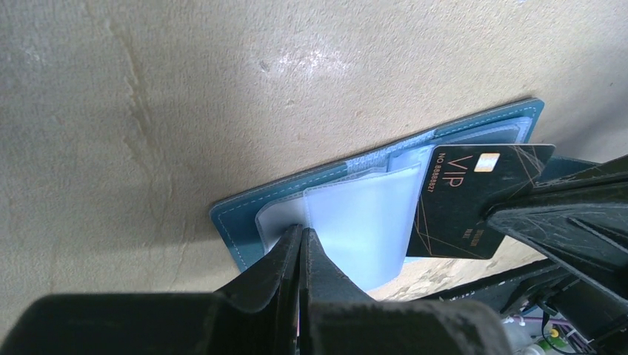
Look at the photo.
Let me know the depth of the spot at pixel x=560, y=135.
[A] 0.28 metres
[B] 0.12 metres
[C] 0.19 metres
[D] 0.42 metres
C
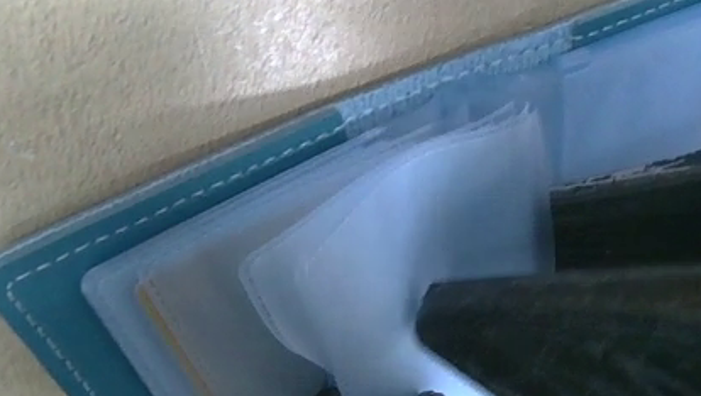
Let me know the depth of the spot at pixel x=554, y=159.
[A] 0.25 metres
[B] 0.14 metres
B
